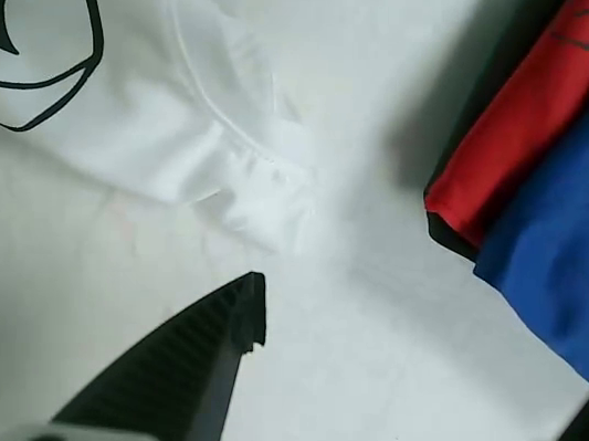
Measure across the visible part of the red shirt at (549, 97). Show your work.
True span ≈ 3.1 cm
Edges: (513, 72), (575, 116)
Span in pixels = √((575 - 513)² + (116 - 72)²) = 76 px
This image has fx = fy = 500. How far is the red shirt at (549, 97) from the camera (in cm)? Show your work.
Distance = focal length · true span / span in pixels = 500 · 3.1 / 76 = 20.4 cm
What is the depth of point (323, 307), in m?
0.261
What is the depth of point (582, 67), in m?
0.195
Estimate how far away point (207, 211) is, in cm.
24.8
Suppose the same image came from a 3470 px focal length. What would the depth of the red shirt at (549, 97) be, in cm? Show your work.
Distance = focal length · true span / span in pixels = 3470 · 3.1 / 76 = 141.5 cm
